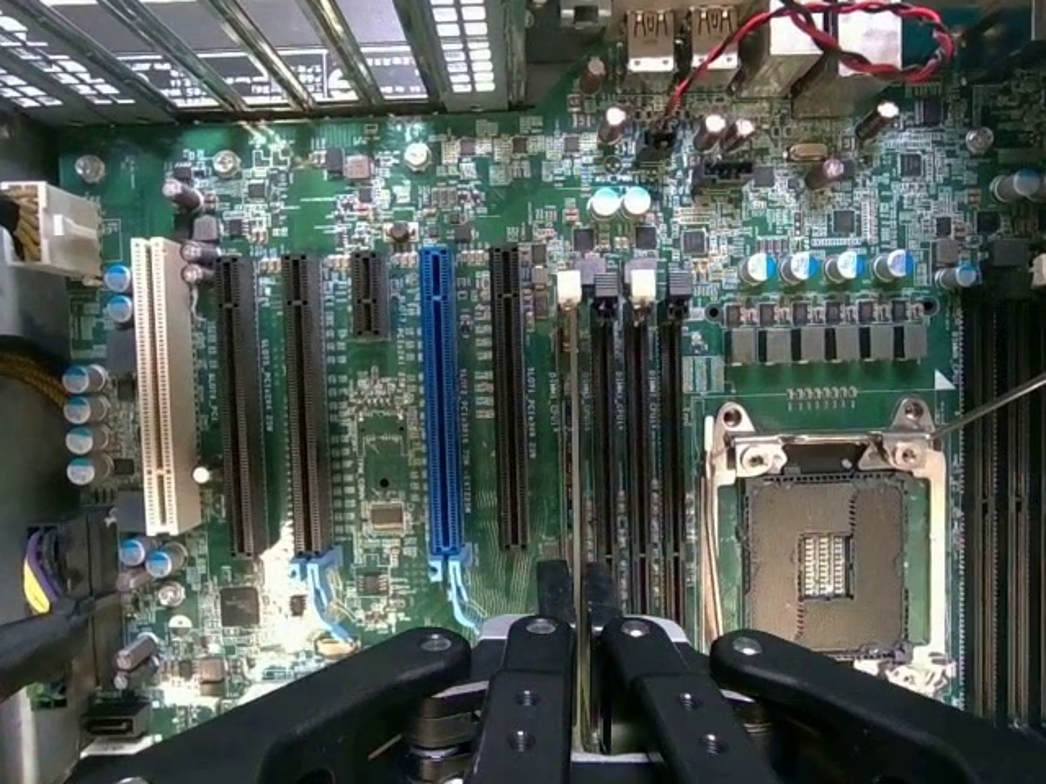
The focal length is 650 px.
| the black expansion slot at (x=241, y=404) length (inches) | 3.4 |
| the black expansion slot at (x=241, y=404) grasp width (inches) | 0.5 |
